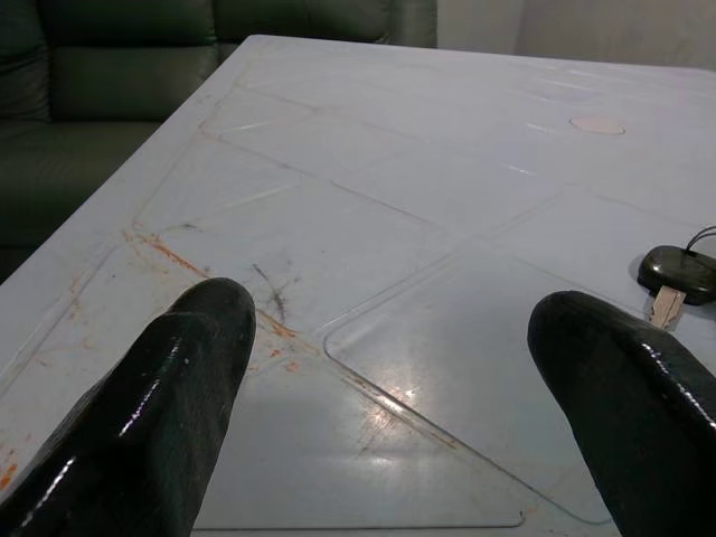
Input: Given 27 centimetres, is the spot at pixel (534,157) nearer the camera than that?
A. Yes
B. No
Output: B
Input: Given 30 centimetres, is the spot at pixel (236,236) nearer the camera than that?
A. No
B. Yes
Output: B
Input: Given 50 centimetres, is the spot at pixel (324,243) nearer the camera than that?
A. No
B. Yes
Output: B
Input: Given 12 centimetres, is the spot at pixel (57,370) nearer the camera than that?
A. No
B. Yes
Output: A
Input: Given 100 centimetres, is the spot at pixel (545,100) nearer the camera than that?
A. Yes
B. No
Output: A
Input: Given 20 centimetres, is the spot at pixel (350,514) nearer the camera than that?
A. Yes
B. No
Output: A
